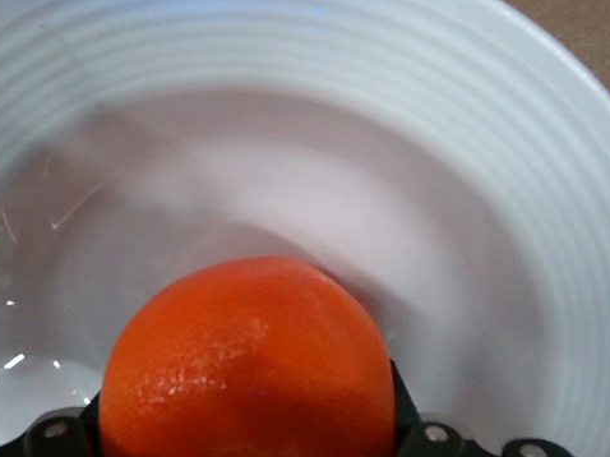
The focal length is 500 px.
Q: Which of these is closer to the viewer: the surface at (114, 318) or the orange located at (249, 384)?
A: Between the surface at (114, 318) and the orange located at (249, 384), the one that comes first in depth is the orange located at (249, 384).
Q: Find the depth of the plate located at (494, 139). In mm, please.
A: In this image, the depth of the plate located at (494, 139) is roughly 114 millimeters.
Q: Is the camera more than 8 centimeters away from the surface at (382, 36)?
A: Yes.
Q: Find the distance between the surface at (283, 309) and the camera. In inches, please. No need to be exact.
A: The distance between the lens and the surface at (283, 309) is 4 inches.
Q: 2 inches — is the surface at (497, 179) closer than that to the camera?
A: No.
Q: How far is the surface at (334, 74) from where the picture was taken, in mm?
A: The camera is separated from the surface at (334, 74) by 118 millimeters.
